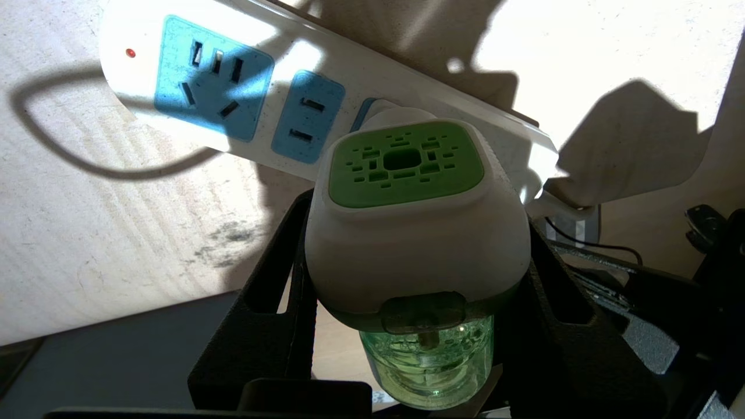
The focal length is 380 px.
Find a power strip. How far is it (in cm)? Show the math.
Pixel: (239, 77)
Edges: (303, 177), (346, 39)
Apparent size = sqrt((346 - 303)**2 + (177 - 39)**2) = 145 px
Real size ~ 5.5 cm
Distance = focal length * real size / apparent size = 380 * 5.5 / 145 = 14.4 cm
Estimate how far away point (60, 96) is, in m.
0.16
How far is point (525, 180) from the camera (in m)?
0.17
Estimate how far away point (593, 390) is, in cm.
6.7
